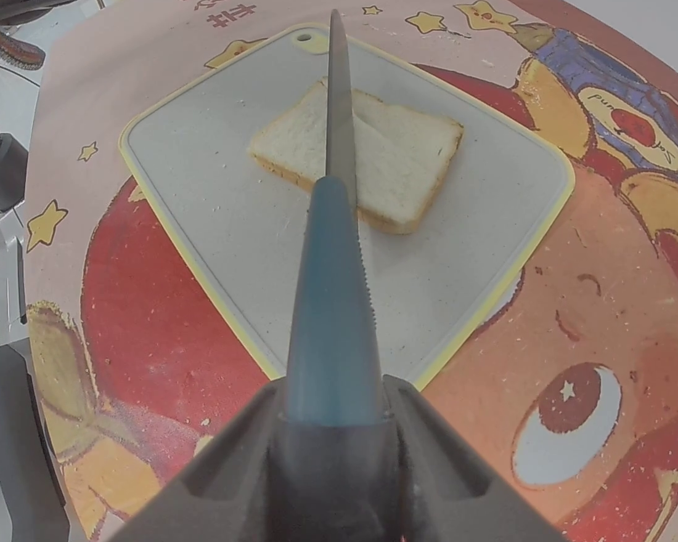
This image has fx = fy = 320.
The camera's distance to the grey cutting board located at (242, 238) comes out to 16 centimetres.
Point (516, 106) is at a depth of 18 centimetres.
The picture puts point (409, 302) at a depth of 14 centimetres.
